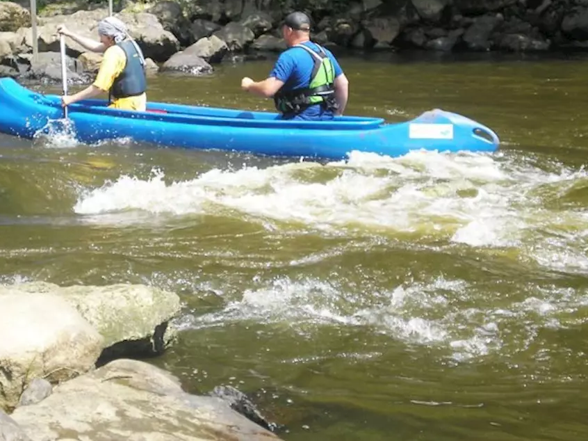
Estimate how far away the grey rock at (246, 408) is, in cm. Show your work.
Edges: (213, 388), (275, 427)
True size ≈ 25.1 cm
Size in the image = √((275 - 213)² + (427 - 388)²) = 73 px
Focal length ≈ 1050 px
Distance = focal length × true size / size in the image = 1050 × 25.1 / 73 = 361.0 cm
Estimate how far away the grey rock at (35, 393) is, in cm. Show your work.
Edges: (17, 405), (50, 383)
True size ≈ 13.2 cm
Size in the image = √((50 - 17)² + (405 - 383)²) = 40 px
Distance = focal length × true size / size in the image = 1050 × 13.2 / 40 = 346.5 cm
